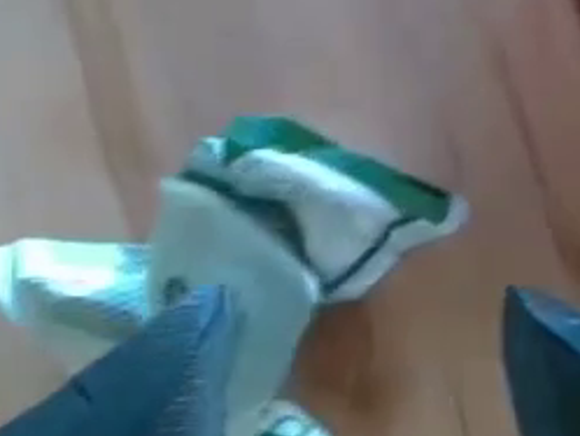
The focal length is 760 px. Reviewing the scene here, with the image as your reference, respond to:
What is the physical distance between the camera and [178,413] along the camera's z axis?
79mm

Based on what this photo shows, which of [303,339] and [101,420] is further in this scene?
[303,339]

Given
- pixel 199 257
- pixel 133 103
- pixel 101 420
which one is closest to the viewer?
pixel 101 420

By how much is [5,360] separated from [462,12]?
0.116 meters

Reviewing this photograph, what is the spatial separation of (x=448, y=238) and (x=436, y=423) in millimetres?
35

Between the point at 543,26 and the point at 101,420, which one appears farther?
the point at 543,26

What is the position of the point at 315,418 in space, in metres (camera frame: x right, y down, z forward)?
(0.005, 0.039, 0.148)

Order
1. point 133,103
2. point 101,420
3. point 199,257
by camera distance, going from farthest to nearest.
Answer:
point 133,103, point 199,257, point 101,420

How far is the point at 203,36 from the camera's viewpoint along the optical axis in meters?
0.154

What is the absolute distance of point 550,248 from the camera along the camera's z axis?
5.64 inches

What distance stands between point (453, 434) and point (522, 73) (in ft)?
0.231

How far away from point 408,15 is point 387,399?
0.075 meters

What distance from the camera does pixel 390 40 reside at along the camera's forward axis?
14.9cm

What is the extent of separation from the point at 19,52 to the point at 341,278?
3.29 inches

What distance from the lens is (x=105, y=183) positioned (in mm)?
157

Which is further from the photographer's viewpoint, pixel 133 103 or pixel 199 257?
pixel 133 103

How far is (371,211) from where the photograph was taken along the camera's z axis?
0.135 metres

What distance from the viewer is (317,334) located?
15.0 cm

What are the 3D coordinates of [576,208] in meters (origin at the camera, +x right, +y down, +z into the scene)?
(0.054, -0.002, 0.143)

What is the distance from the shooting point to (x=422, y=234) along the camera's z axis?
0.471 feet

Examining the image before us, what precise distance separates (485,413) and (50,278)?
0.280 ft

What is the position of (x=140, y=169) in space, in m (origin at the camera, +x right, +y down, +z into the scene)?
(-0.030, -0.010, 0.156)

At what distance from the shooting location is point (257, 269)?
0.428 feet
